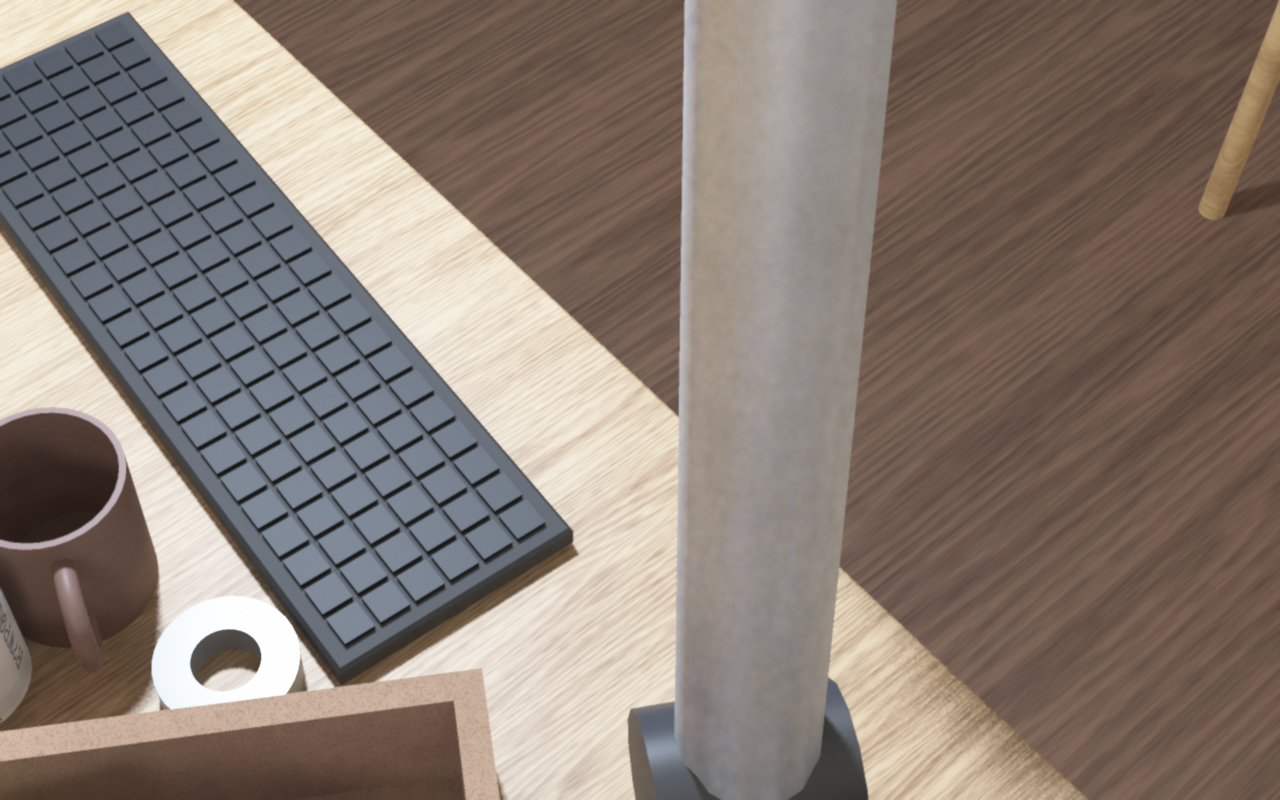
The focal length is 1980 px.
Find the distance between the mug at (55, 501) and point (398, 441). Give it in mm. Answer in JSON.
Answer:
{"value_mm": 163}
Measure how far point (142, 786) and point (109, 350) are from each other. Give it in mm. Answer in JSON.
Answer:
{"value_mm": 252}
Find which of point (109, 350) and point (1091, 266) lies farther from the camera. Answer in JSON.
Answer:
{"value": "point (1091, 266)"}
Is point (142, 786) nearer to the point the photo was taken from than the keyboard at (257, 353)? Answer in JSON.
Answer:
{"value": true}
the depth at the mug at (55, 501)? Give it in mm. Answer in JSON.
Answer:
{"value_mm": 932}
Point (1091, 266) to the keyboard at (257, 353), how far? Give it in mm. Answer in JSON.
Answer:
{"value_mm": 1264}
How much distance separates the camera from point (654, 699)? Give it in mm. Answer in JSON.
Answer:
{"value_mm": 899}
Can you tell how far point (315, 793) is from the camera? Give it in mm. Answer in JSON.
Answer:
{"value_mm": 860}
